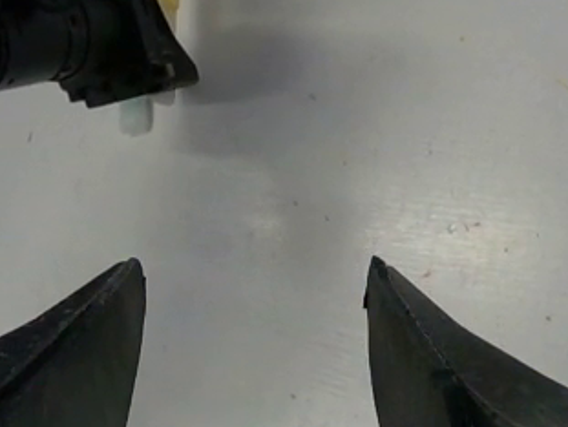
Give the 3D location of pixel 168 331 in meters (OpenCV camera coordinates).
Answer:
(-0.083, 0.085, 0.522)

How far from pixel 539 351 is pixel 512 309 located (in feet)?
0.089

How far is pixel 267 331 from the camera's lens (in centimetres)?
48.3

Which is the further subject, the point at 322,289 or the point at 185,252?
the point at 185,252

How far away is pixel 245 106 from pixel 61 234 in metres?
0.194

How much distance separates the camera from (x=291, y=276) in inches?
18.99

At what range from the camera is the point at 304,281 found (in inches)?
18.80

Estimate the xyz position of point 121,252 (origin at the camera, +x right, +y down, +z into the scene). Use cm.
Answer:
(-12.6, 3.0, 55.6)

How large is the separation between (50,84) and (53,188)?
9.9cm

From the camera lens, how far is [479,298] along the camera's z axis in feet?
1.383

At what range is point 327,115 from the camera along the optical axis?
493mm

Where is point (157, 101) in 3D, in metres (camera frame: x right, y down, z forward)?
(-0.100, -0.089, 0.567)

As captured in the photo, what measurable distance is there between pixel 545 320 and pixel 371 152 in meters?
0.150

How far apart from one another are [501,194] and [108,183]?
0.309m

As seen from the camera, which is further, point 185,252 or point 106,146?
point 106,146

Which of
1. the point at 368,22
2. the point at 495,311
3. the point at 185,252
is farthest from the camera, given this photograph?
the point at 185,252

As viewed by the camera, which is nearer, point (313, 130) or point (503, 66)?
point (503, 66)

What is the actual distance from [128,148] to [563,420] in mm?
529

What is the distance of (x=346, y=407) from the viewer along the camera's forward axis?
0.448 metres

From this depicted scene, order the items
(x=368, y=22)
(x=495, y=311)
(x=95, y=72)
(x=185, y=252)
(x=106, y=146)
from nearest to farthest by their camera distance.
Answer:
(x=495, y=311) → (x=95, y=72) → (x=368, y=22) → (x=185, y=252) → (x=106, y=146)

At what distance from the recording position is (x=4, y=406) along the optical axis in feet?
0.258

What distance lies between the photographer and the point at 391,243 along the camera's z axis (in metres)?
0.453

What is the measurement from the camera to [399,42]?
47.7 centimetres
